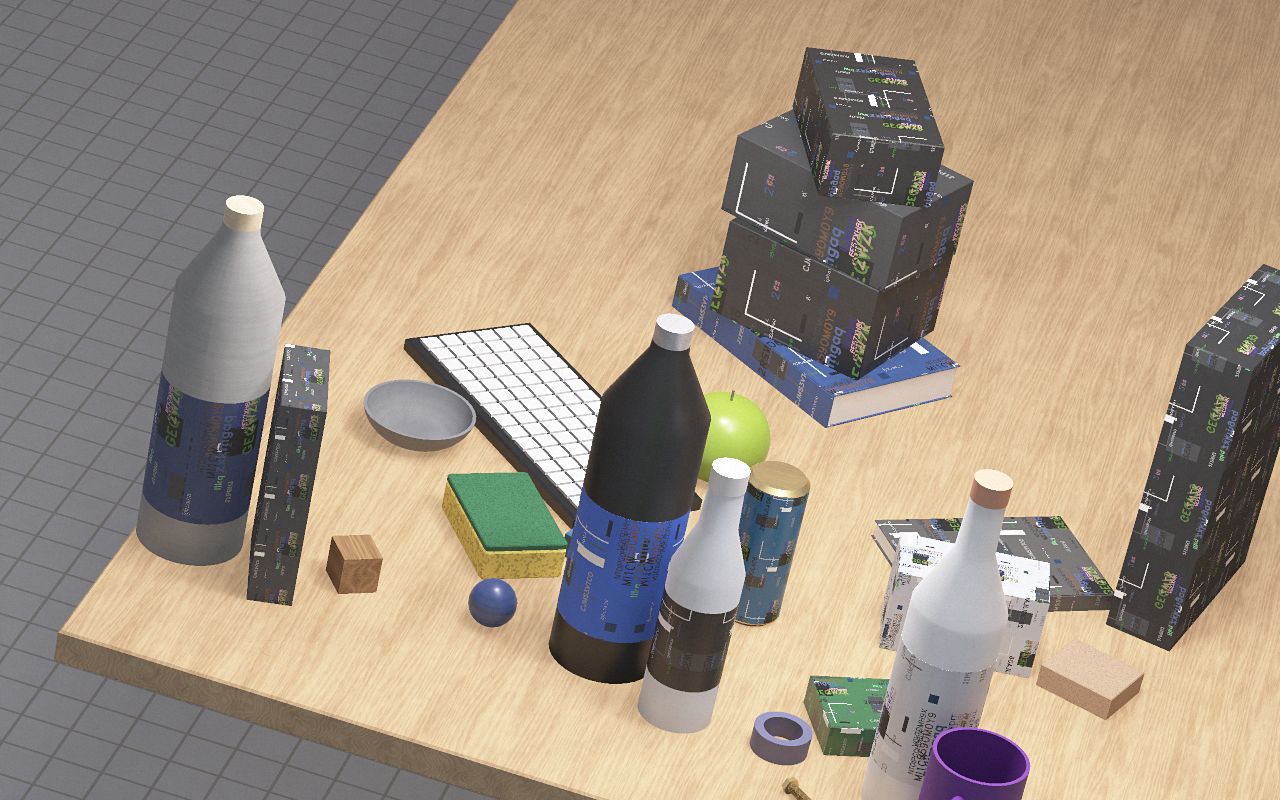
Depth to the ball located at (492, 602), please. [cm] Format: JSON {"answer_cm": 372}
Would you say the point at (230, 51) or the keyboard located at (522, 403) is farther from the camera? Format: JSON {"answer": "point at (230, 51)"}
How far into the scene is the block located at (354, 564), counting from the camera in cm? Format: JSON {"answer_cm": 374}
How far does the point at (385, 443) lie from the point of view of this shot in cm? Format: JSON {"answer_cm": 396}
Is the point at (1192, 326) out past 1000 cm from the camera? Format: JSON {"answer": false}
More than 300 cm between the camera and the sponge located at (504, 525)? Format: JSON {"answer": true}
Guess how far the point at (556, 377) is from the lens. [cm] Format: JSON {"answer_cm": 408}
